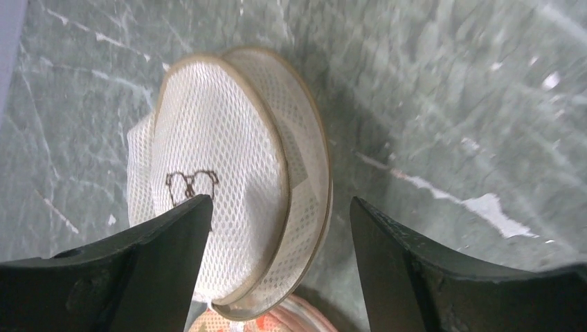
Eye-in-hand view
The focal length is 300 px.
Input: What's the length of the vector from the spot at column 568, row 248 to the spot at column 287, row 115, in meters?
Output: 0.18
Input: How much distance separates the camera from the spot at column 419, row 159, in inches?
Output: 8
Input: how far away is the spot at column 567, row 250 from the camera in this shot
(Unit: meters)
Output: 0.17
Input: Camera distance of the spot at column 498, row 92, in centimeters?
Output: 18
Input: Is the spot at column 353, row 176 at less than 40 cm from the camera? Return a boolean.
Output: true
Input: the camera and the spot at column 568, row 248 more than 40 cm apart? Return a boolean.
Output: false
